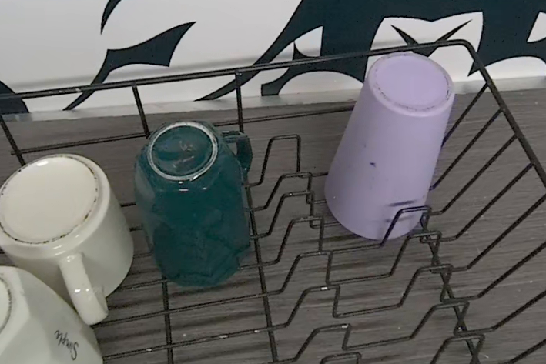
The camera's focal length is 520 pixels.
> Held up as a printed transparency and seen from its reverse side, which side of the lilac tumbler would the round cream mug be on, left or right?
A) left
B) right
B
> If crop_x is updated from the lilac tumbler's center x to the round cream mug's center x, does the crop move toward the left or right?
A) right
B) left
B
